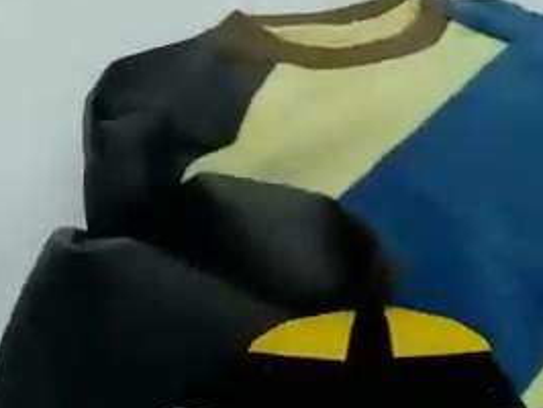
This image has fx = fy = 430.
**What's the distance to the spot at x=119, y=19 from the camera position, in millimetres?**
about 229 mm

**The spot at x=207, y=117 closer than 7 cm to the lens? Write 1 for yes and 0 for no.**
0

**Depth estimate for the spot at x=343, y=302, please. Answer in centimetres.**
about 12.8 cm

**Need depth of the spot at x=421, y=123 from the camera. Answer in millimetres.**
about 181 mm

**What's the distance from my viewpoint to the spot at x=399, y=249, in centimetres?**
about 14.5 cm

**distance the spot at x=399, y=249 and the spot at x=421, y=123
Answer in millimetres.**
about 67 mm

